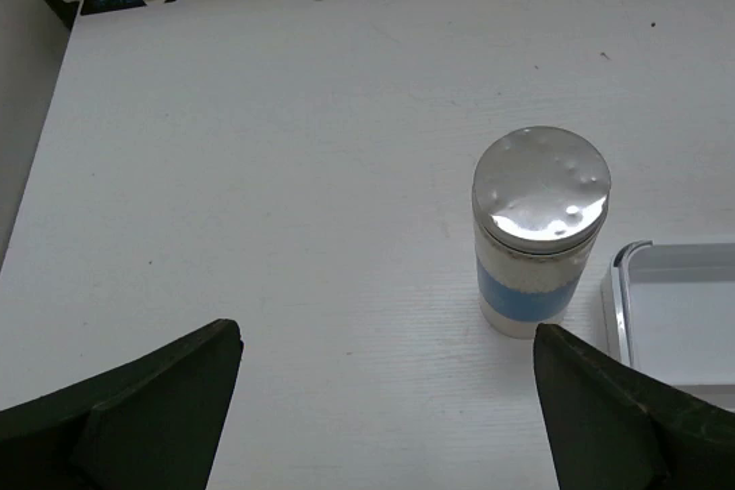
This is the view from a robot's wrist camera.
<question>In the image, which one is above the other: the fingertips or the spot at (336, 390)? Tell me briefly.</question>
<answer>The fingertips appear above the spot at (336, 390) in the image.</answer>
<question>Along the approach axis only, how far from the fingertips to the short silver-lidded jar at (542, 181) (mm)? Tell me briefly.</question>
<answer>Close to 89mm.</answer>
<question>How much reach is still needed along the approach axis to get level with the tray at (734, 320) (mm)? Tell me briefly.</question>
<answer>It's 104mm.</answer>
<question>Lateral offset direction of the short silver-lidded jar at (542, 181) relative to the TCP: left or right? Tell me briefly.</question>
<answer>Pretty sure it's right.</answer>
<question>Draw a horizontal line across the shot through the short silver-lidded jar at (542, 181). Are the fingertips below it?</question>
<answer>Yes.</answer>
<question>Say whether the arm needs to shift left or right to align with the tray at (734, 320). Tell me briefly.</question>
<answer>Pretty sure it's right.</answer>
